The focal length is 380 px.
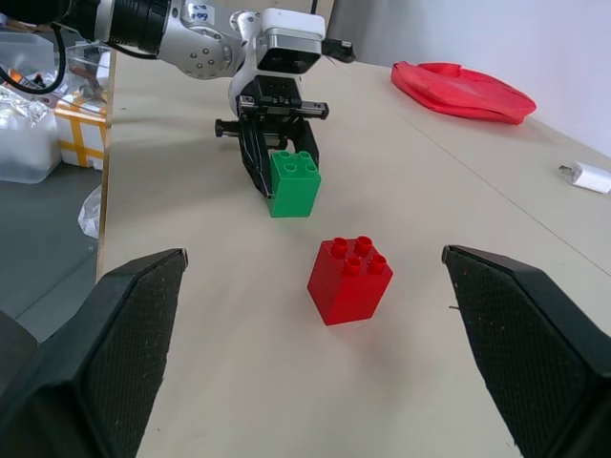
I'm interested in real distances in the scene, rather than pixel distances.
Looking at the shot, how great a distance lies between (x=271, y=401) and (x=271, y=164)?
0.168 m

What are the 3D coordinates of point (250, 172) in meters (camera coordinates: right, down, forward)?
(-0.038, -0.045, 0.300)

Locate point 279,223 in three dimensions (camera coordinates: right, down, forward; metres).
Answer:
(-0.014, -0.003, 0.280)

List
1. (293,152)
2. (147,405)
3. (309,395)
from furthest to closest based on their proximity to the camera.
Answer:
(293,152) → (309,395) → (147,405)

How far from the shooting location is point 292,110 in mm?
310

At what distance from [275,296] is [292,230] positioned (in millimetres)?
69

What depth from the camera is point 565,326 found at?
0.062m

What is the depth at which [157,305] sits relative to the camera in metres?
0.082

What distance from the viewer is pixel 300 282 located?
235mm

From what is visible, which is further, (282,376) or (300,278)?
(300,278)

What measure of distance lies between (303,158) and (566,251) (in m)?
0.264

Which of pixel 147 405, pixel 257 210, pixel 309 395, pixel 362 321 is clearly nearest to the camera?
pixel 147 405

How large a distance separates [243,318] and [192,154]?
0.185 meters

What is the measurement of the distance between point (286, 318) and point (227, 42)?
25.0 cm

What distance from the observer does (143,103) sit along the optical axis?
39.8 cm

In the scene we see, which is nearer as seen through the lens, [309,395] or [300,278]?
[309,395]

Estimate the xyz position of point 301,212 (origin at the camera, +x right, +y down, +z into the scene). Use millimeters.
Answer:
(3, -12, 290)

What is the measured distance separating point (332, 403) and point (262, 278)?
8.5 cm

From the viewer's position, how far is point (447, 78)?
761mm

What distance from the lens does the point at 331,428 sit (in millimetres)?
164

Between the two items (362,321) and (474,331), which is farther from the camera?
(362,321)

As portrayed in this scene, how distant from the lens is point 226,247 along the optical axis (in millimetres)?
246

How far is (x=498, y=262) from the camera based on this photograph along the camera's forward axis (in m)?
0.080
